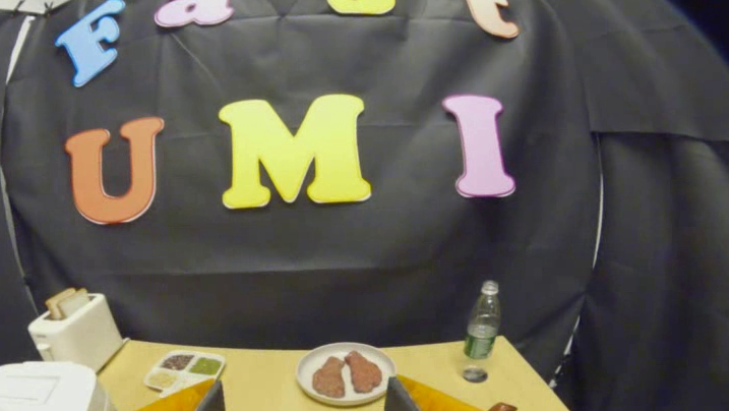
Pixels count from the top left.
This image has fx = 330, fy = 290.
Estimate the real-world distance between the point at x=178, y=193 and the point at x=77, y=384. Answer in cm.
56.9
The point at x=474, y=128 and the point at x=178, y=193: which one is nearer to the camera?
point at x=178, y=193
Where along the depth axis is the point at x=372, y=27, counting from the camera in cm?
83.0
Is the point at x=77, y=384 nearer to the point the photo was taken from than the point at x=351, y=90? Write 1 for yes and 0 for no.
1
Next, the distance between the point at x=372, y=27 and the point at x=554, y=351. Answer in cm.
128.2
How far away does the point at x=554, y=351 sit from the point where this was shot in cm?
89.3
